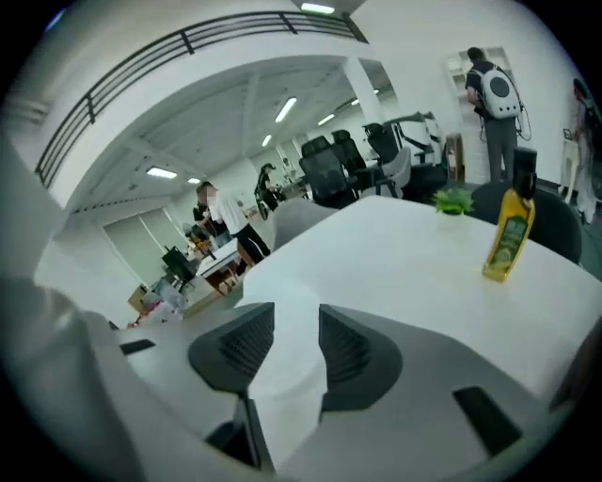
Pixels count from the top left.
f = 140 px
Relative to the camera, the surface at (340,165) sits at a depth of five feet.
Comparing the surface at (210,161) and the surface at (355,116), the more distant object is the surface at (355,116).
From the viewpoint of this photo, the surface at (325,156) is five feet away.
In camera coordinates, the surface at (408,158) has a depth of three feet.
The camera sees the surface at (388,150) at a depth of four feet.
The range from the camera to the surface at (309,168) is five feet.
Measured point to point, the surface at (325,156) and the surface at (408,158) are three feet apart.
